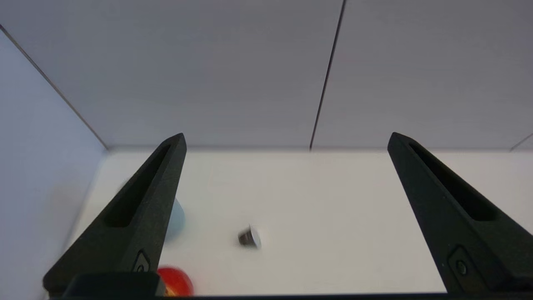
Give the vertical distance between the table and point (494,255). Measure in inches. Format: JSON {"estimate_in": 15.0}
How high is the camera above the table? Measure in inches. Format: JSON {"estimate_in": 17.6}
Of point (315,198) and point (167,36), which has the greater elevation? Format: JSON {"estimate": "point (167,36)"}
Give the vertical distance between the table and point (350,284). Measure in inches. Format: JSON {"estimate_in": 0.0}
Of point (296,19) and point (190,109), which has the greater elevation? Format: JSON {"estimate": "point (296,19)"}
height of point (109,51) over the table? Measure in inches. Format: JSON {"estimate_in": 8.7}
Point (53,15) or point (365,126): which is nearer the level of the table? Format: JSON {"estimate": "point (365,126)"}
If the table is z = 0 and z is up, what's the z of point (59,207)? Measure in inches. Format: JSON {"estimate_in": 2.2}
